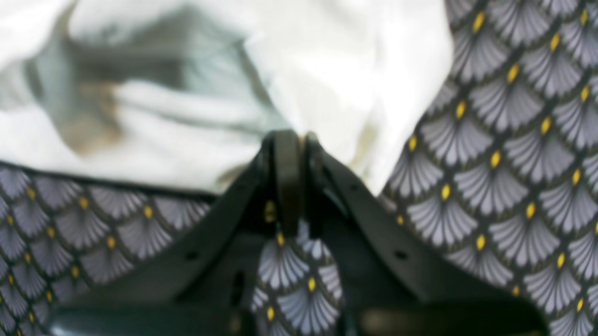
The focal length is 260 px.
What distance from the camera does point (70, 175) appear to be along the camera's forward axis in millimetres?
145

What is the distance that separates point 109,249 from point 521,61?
23.8 cm

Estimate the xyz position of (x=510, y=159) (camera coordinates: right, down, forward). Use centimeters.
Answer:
(10.3, -0.4, 12.4)

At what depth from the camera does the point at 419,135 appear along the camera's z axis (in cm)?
12.8

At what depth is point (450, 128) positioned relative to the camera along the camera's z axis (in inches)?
5.00

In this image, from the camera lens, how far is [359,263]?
7.0cm

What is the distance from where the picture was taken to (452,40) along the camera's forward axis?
4.97 inches

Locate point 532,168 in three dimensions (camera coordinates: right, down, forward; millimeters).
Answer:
(113, 0, 123)

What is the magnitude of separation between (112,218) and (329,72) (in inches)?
5.62

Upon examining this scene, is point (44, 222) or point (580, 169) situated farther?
point (44, 222)

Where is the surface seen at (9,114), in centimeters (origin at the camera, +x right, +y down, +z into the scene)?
(-15.7, -2.9, 13.5)

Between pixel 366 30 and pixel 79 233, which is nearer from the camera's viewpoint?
pixel 366 30

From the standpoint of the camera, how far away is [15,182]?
0.153 meters

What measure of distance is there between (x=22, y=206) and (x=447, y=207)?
0.242m

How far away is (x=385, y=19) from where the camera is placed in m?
0.119

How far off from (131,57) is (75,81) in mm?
34

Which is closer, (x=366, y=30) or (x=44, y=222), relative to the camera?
(x=366, y=30)

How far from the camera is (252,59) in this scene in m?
0.118

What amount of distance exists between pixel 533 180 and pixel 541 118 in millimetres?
31

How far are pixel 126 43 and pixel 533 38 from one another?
199 mm

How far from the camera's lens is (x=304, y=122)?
117 mm
